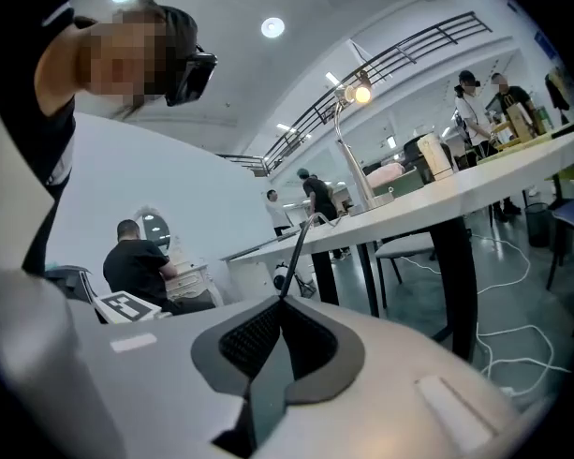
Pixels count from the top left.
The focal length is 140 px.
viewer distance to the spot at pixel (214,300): 1.18m
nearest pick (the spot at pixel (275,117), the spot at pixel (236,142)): the spot at pixel (275,117)
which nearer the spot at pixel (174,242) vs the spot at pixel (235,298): the spot at pixel (174,242)
